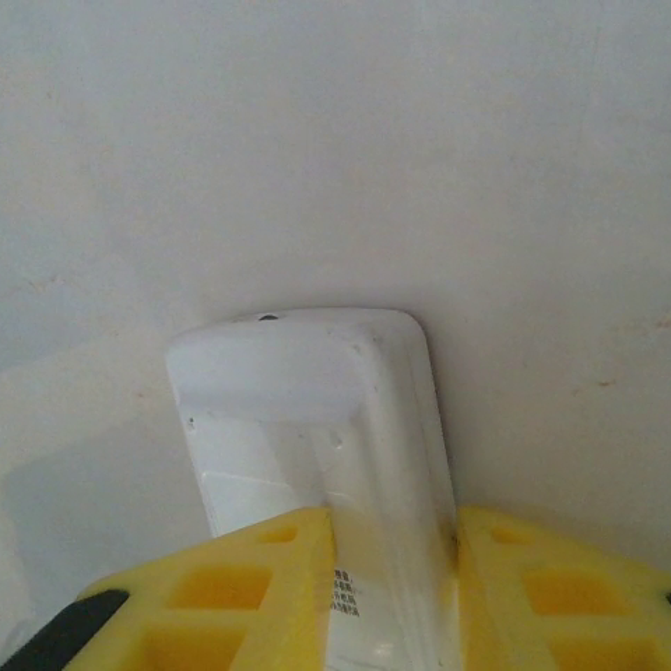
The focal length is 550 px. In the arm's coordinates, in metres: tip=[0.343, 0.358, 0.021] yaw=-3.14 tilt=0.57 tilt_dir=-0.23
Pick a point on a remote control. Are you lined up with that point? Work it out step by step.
Remote control: at (313, 406)
Going straight down, the gripper lands at: (395, 531)
Gap right in the image ≈ -0.009 m
Gap up in the image ≈ 0.026 m
Image right, in the arm's axes = (cos(yaw), sin(yaw)) = (cos(-3.14), sin(-3.14)) = (-1.000, -0.002)
Image up, in the arm's axes = (-sin(yaw), cos(yaw)) = (0.002, -1.000)
Move = gap right × image right + gap up × image up = -0.009 × (-1.000, -0.002) + 0.026 × (0.002, -1.000) = (0.009, -0.026) m
Goal = tip + move = (0.343, 0.358) + (0.009, -0.026) = (0.352, 0.332) m
Length of the move = √(0.009² + (-0.026)²) = 0.028 m
Lined up (within 0.02 m)? 0.028 ≥ 0.02, so no
